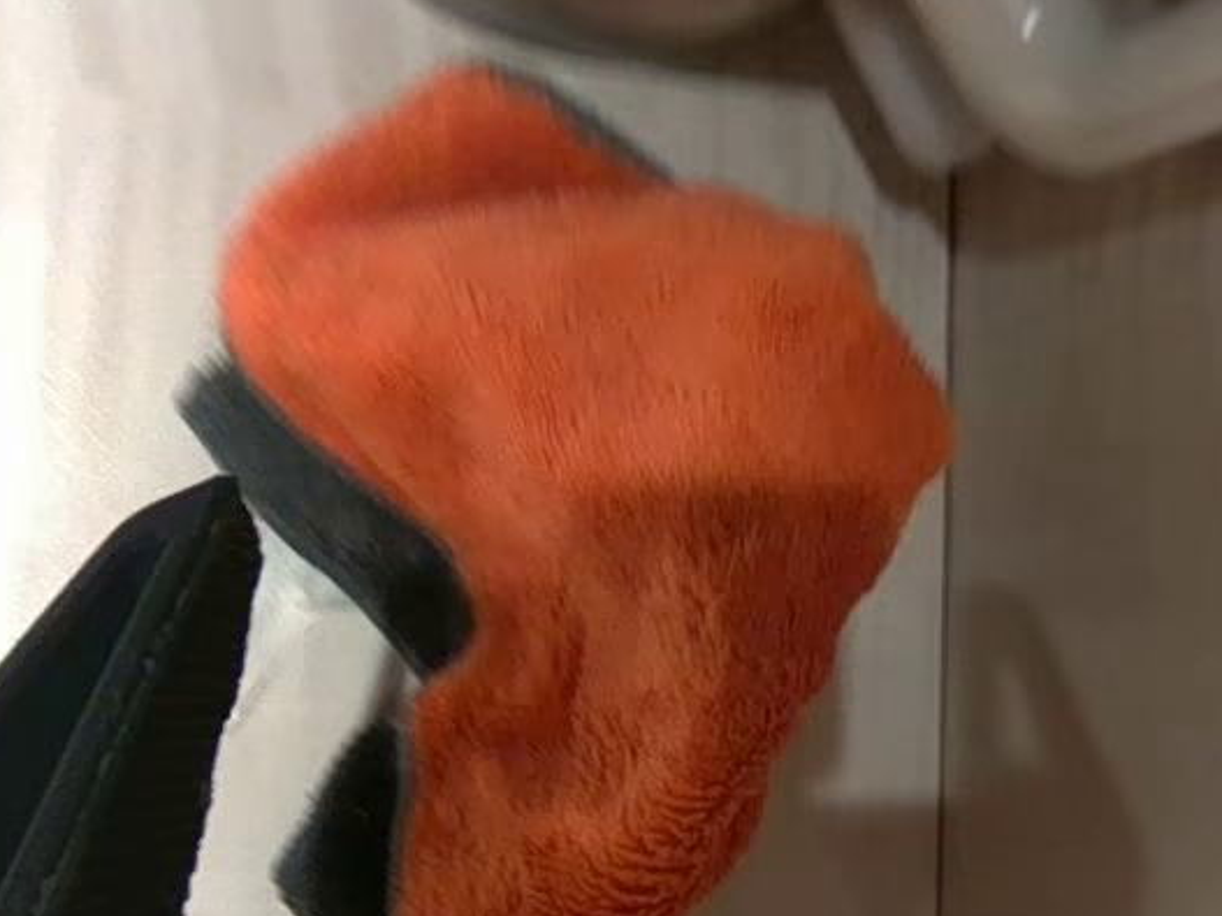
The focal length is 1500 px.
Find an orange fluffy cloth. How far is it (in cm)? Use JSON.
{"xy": [566, 411], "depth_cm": 21.4}
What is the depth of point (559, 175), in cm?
25.7
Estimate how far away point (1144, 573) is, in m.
0.248
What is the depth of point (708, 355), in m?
0.209
